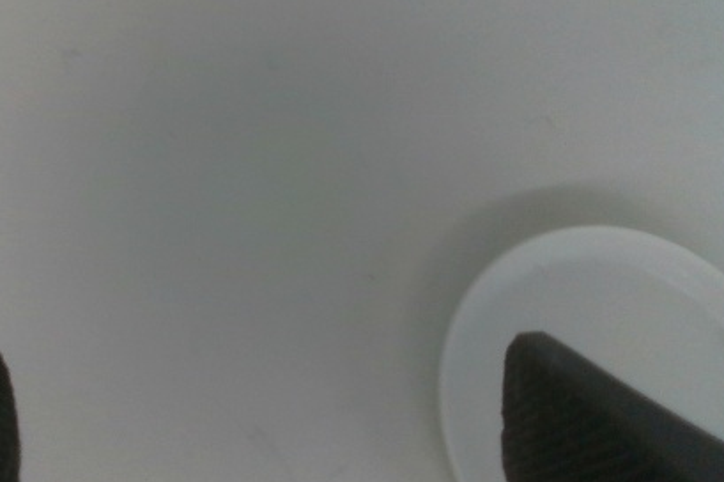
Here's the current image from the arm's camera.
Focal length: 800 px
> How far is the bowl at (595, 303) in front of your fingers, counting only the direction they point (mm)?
Approximately 279 mm.
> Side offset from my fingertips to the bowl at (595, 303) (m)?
0.187 m right.
